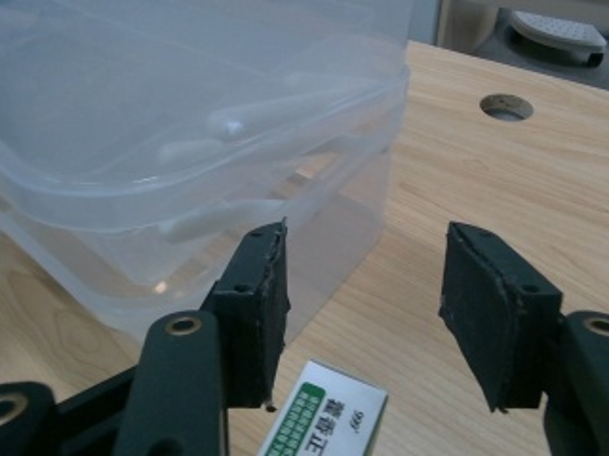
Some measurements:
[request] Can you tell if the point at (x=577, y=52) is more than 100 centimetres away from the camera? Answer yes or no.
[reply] yes
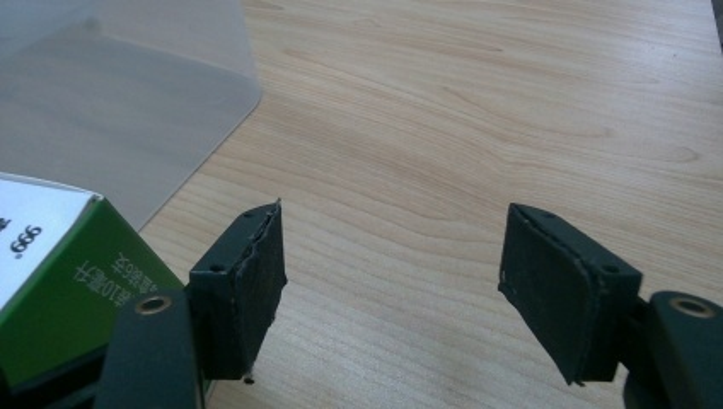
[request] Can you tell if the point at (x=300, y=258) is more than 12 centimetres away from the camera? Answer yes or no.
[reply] yes
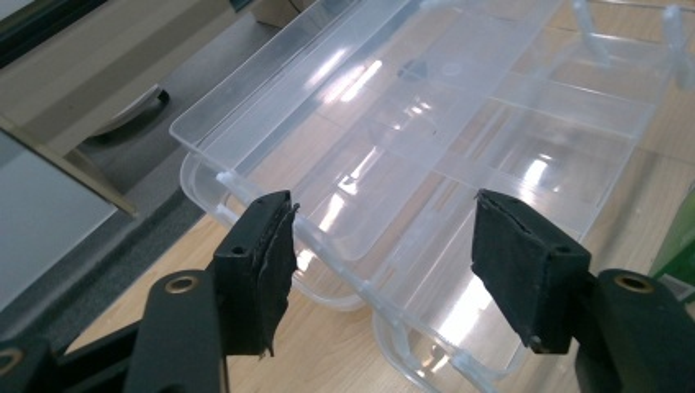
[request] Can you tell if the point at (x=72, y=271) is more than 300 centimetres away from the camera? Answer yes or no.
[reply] no
